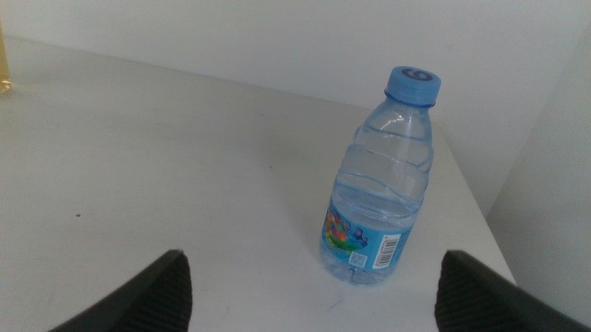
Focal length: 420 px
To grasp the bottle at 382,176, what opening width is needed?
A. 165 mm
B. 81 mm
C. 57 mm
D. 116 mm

C.

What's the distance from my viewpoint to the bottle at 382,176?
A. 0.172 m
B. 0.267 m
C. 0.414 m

B.

